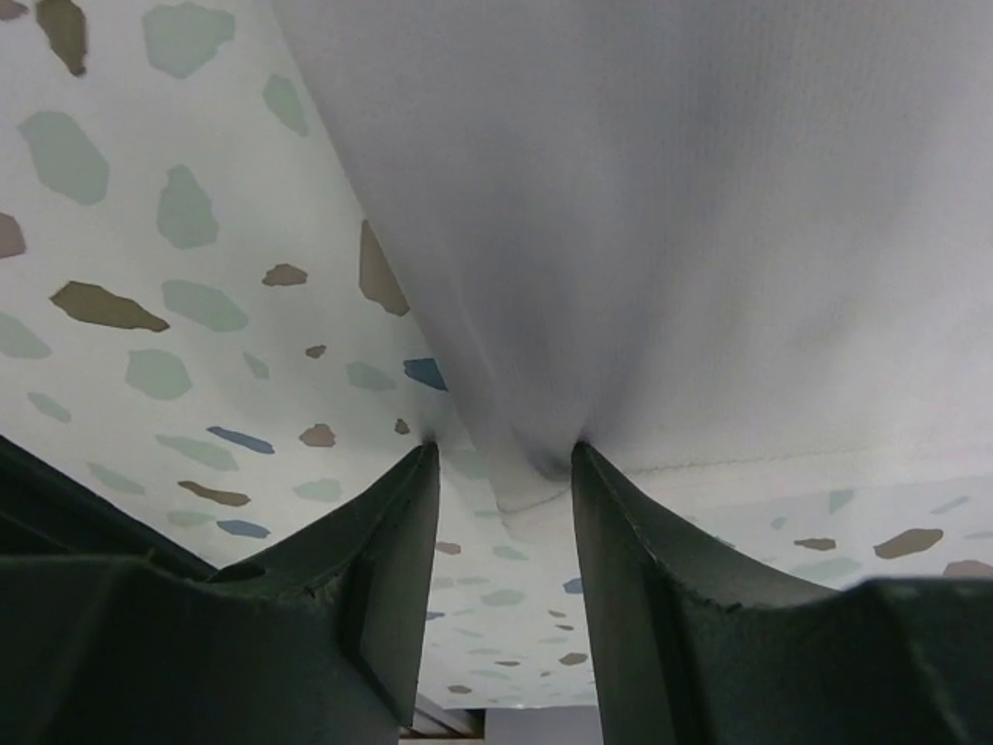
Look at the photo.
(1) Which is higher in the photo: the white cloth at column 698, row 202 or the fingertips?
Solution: the white cloth at column 698, row 202
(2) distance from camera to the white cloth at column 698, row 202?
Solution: 94 millimeters
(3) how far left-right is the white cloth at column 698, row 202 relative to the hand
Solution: right by 31 millimeters
